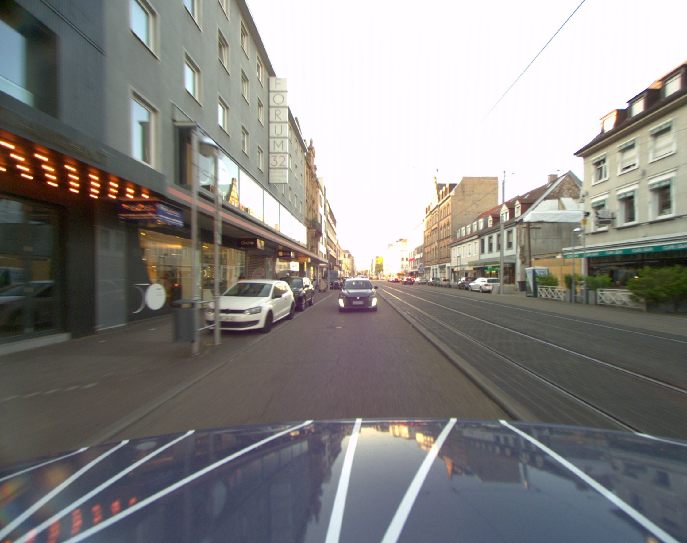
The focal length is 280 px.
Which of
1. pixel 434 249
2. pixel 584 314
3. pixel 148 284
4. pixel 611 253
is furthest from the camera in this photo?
pixel 434 249

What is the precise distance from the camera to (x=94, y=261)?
734cm

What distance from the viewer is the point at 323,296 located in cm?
2323

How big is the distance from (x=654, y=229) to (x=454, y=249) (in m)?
34.2

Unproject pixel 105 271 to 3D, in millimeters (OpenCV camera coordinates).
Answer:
(-6090, 17, 7612)

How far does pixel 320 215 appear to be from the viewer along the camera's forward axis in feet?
150

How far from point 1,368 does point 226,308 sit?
3771mm

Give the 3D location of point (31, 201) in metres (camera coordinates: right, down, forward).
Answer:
(-6.27, -1.41, 6.10)

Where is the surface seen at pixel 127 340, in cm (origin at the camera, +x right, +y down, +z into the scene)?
(-542, 176, 738)

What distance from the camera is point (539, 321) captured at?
9.18 m

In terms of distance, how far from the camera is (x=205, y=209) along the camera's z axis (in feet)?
29.6

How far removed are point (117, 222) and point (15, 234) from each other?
175 centimetres

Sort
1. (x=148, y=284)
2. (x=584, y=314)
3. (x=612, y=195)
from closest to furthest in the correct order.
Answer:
(x=148, y=284) → (x=584, y=314) → (x=612, y=195)

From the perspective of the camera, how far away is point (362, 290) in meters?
13.3

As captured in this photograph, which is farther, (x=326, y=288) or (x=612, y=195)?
(x=326, y=288)

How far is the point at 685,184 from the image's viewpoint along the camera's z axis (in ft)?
43.2

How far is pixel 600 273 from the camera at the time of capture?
60.2 ft

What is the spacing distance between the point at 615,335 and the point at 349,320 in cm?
777

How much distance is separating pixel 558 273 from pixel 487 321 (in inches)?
721

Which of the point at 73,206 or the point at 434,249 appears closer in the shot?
the point at 73,206

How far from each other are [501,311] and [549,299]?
10.1m

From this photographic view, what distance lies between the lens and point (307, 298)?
1322 centimetres

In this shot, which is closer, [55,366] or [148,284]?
[55,366]
